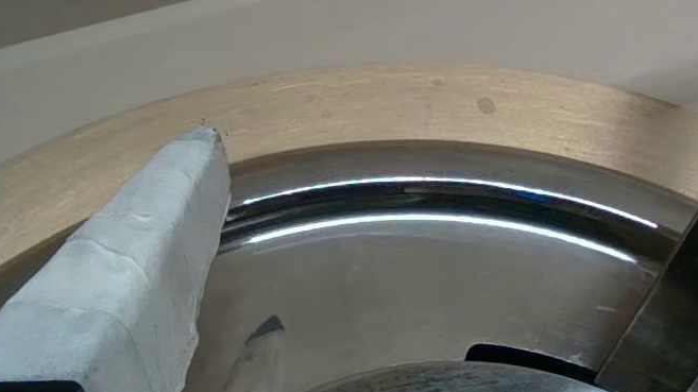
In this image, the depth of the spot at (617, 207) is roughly 5 inches.
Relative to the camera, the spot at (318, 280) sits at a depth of 5 inches.
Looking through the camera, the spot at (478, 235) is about 5 inches away.
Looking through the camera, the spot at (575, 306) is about 5 inches away.
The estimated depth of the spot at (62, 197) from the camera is 5 inches.
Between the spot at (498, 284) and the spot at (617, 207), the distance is 1 inch.
